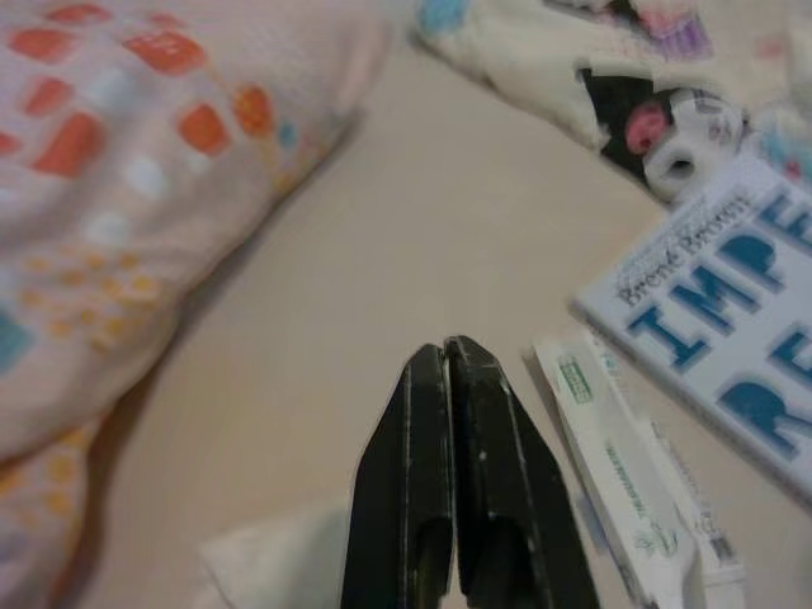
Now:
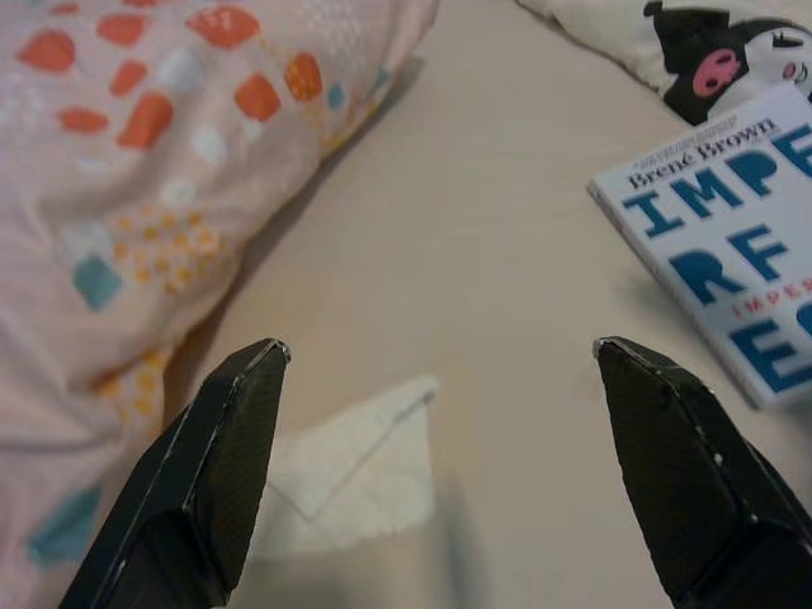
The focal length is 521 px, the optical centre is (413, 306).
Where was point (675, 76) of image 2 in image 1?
[609, 135]
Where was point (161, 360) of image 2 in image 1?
[83, 439]
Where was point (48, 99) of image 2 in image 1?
out of view
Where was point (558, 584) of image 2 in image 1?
out of view
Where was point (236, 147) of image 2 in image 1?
[179, 182]
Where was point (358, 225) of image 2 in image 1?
[311, 273]
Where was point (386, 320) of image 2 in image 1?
[352, 377]
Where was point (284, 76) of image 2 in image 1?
[233, 108]
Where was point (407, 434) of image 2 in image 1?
hidden
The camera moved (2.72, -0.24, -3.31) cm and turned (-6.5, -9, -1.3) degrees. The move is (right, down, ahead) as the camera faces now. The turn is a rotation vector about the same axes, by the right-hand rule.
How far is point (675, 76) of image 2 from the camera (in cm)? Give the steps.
In image 1: (609, 135)
Lens distortion: small
Without the rotation = (609, 135) rotated by (6.5, 9, 1.3) degrees = (727, 56)
Disparity in x = 727 - 675 = 52 px
Pixels from centre = 727 - 413 = 314 px
Depth = (focal length * move right - pixels from centre * move ahead) / disparity = (521 * 2.72 - 314 * (-3.31)) / 52 = (1417.12 - (-1039.34)) / 52 = 2456.46 / 52 = 47.2 cm
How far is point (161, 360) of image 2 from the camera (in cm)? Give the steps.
In image 1: (83, 439)
Lens distortion: small
Without the rotation = (83, 439) rotated by (6.5, 9, 1.3) degrees = (191, 364)
Disparity in x = 191 - 161 = 30 px
Pixels from centre = 191 - 413 = -222 px
Depth = (focal length * move right - pixels from centre * move ahead) / disparity = (521 * 2.72 - (-222) * (-3.31)) / 30 = (1417.12 - 734.82) / 30 = 682.3 / 30 = 22.7 cm
